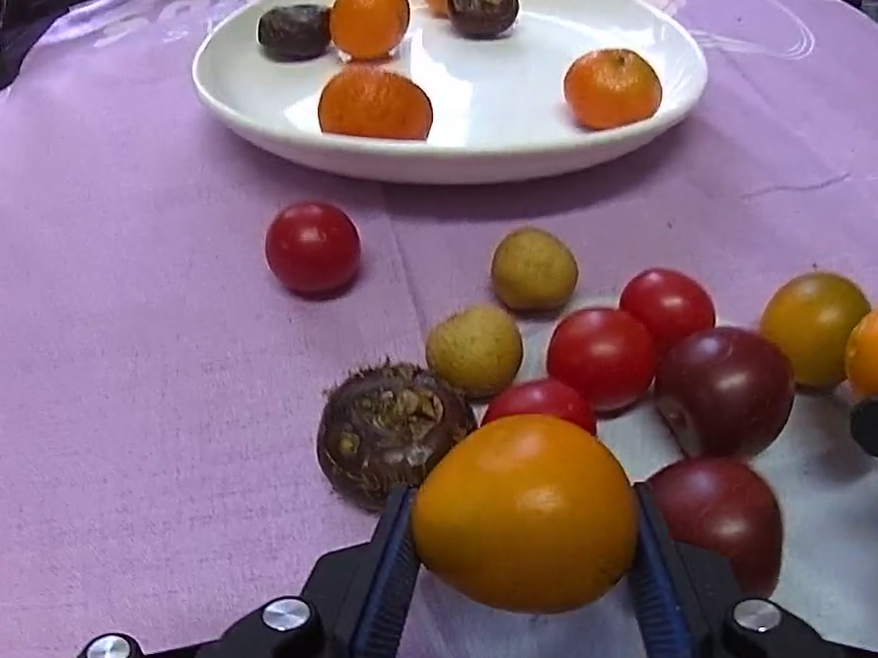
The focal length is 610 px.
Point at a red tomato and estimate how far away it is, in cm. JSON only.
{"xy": [602, 349], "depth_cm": 16.4}
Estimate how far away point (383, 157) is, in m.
0.193
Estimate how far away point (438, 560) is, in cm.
10.0
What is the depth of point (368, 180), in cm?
23.3
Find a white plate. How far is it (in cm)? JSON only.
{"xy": [503, 127], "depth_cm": 25.7}
